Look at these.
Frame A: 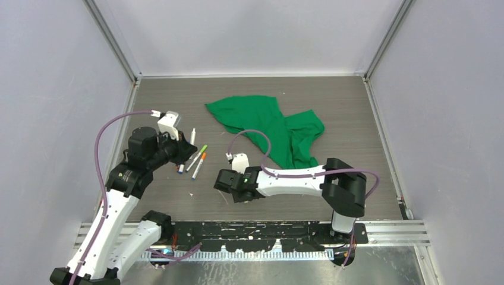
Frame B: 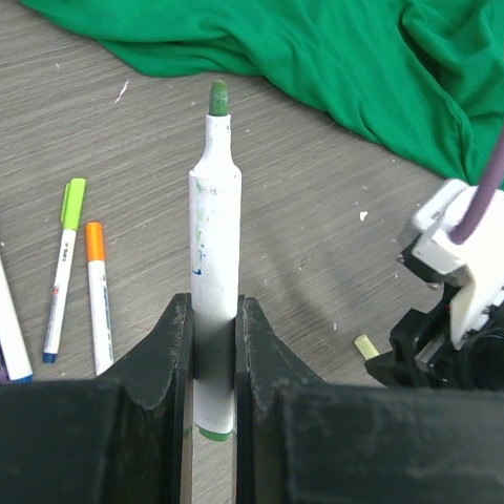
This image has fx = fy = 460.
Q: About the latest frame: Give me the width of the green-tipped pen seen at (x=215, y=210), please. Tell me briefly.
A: 0.012 meters wide.
